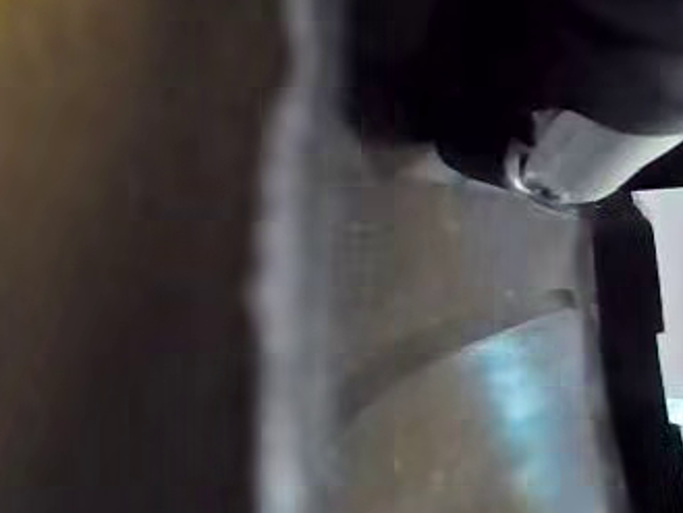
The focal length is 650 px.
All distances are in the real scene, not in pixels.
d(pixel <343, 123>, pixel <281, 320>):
2.7 centimeters
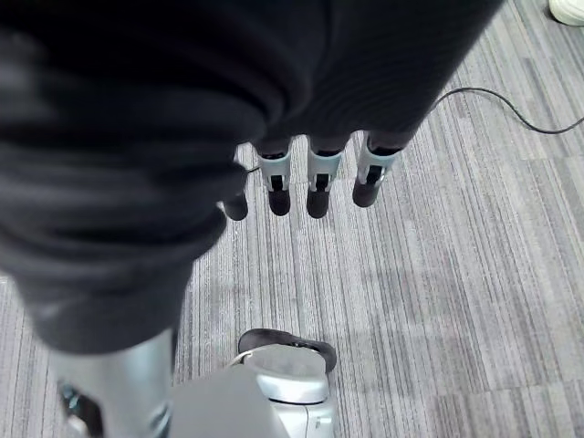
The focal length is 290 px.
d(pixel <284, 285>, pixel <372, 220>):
24.5 centimeters
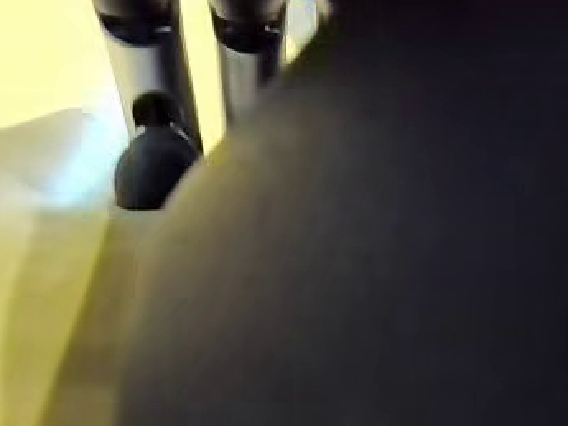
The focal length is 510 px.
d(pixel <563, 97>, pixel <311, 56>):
2.9 centimeters
